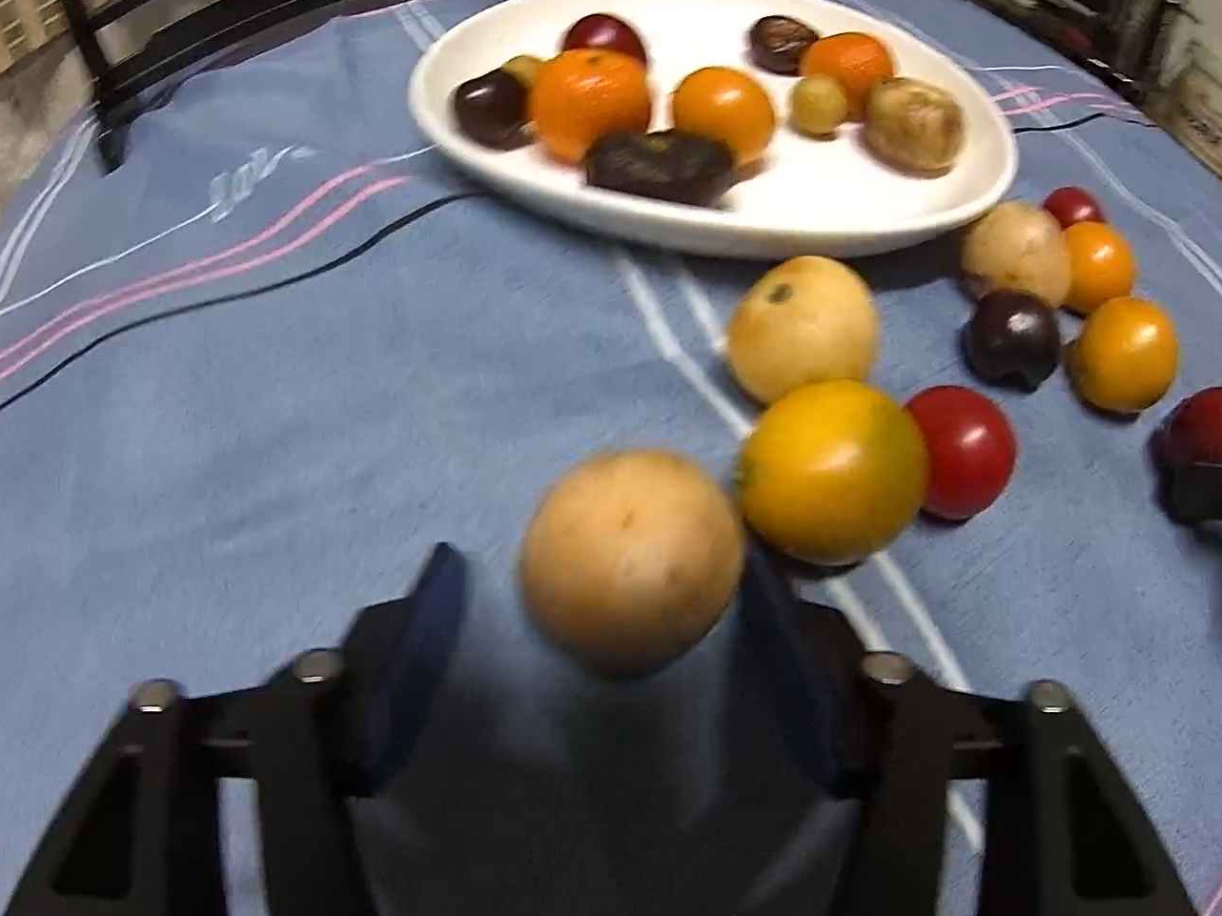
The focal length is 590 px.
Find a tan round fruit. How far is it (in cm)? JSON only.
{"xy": [635, 539], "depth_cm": 9.9}
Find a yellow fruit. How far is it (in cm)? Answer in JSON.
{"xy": [836, 458], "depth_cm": 10.0}
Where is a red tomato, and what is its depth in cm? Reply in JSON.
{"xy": [968, 437], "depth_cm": 11.1}
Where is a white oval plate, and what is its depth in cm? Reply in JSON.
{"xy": [815, 195], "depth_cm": 19.4}
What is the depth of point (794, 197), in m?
0.193
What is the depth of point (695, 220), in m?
0.141
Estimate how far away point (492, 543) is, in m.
0.127
